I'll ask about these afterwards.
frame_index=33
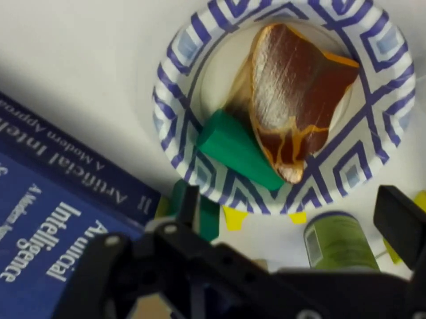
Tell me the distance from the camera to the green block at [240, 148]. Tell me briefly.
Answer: It's 204mm away.
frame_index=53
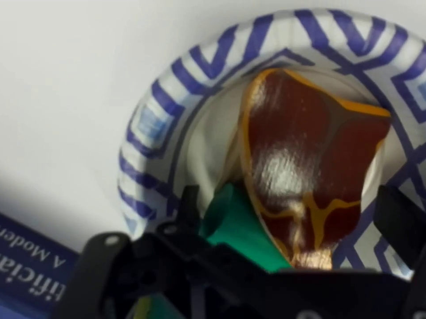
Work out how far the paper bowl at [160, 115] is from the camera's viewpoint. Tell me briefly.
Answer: 110mm.
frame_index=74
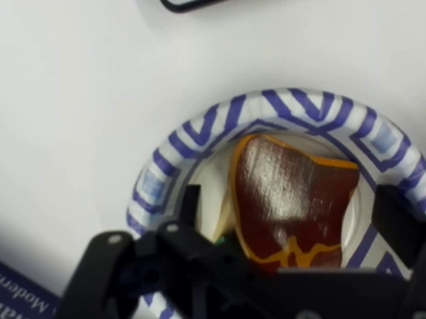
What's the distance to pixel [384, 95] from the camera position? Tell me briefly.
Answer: Depth: 166mm.
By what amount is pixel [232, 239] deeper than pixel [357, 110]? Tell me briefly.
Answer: My estimate is 39mm.
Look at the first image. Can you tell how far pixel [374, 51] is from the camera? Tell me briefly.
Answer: I'd say 179mm.
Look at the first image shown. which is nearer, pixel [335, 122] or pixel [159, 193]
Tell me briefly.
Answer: That's pixel [335, 122].
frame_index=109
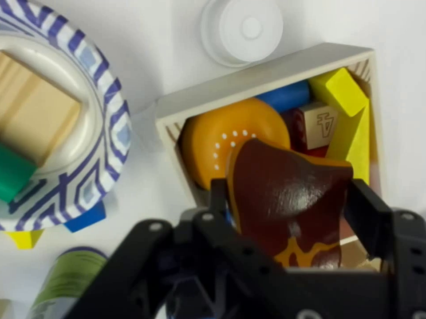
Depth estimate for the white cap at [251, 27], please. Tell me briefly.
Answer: Its depth is about 184mm.
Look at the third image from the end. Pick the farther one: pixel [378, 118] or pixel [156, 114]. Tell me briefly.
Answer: Pixel [378, 118] is deeper.
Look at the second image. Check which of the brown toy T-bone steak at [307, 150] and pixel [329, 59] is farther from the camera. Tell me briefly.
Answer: That's the brown toy T-bone steak at [307, 150].
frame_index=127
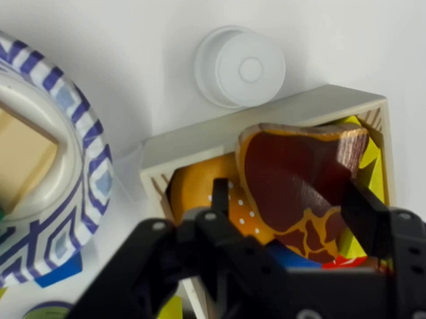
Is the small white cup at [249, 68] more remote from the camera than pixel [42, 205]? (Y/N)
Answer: N
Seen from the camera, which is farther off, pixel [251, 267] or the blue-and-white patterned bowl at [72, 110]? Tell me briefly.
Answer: The blue-and-white patterned bowl at [72, 110] is the farther one.
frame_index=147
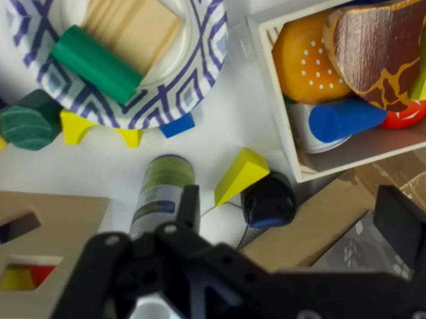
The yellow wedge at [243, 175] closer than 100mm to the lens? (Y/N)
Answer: N
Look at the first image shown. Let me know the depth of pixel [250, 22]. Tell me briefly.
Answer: That's 187mm.
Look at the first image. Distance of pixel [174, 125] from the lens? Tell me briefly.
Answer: Pixel [174, 125] sits about 179mm away.
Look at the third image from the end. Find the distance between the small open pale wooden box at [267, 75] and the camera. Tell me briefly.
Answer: 196mm from the camera.
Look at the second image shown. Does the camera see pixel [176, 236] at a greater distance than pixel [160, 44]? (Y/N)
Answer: N
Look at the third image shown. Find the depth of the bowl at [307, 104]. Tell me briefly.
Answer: That's 132mm.
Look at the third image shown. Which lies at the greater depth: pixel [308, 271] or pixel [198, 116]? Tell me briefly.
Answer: Probably pixel [198, 116].
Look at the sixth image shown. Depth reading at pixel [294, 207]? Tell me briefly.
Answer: Looks like 309mm.
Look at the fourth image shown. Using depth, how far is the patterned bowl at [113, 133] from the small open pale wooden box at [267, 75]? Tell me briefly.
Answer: Somewhere around 104mm.
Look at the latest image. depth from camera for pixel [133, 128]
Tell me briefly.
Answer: About 265mm.
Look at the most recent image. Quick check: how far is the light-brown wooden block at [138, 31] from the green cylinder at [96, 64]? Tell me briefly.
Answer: I get 43mm.
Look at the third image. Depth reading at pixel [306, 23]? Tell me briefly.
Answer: Close to 155mm.
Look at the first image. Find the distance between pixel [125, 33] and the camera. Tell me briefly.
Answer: 198mm from the camera.
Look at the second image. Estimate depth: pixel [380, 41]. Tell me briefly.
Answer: 108mm.
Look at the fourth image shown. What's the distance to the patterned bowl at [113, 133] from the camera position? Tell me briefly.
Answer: Somewhere near 212mm.
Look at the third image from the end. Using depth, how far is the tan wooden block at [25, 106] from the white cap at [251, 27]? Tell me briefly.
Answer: Roughly 158mm in a straight line.
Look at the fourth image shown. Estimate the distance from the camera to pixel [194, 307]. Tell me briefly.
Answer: It's roughly 263mm from the lens.
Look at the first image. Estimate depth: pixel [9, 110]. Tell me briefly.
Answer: Estimated at 218mm.
